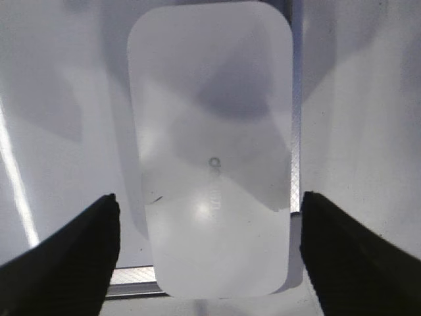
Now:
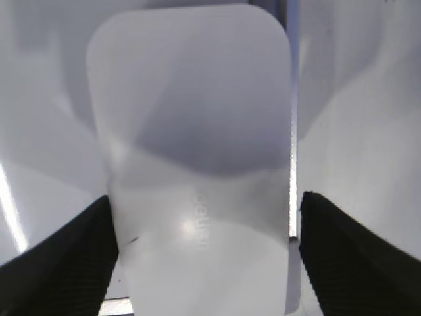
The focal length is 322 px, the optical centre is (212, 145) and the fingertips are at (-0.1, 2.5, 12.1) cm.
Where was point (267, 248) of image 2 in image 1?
[271, 222]
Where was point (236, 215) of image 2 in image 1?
[245, 184]
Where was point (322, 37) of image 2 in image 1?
[323, 31]
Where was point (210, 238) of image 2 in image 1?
[222, 205]
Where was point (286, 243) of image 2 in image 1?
[288, 217]
